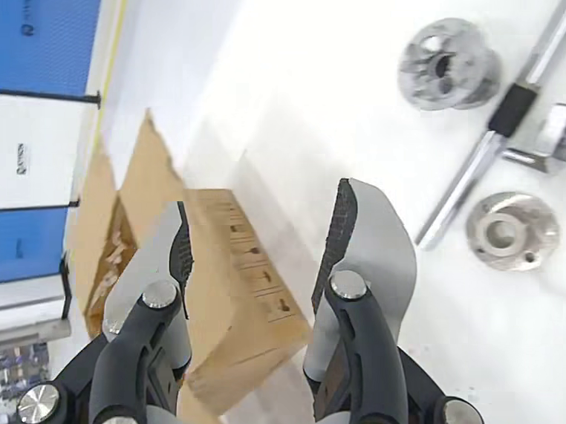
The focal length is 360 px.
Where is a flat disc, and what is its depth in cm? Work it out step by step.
Pixel: (513, 229)
Edges: (512, 191), (512, 270)
Span in pixels = 270 - 191 = 79 px
True span: about 5.5 cm
Distance from the camera = focal length * true span / span in pixels = 360 * 5.5 / 79 = 25.1 cm
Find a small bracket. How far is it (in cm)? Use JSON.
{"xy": [561, 128], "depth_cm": 20.0}
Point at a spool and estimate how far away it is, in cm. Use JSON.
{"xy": [449, 63], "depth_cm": 22.2}
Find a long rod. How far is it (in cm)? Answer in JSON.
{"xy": [517, 108], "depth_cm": 22.5}
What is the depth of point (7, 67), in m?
2.631
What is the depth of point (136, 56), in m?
2.508
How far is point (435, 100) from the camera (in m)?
0.231
